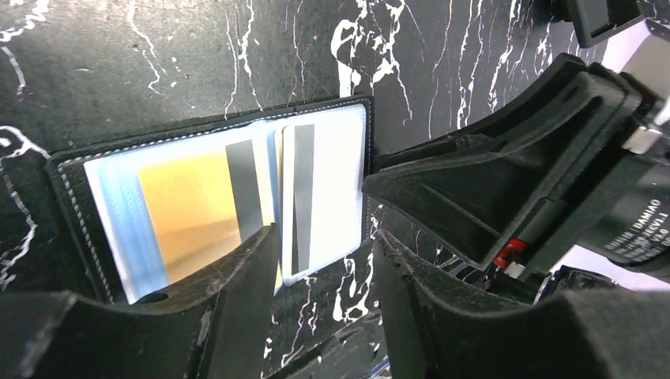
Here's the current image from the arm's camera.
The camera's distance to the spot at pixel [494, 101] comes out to 12 in.
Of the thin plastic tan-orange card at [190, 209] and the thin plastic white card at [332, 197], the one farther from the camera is the thin plastic white card.
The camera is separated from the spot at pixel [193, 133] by 6 in.
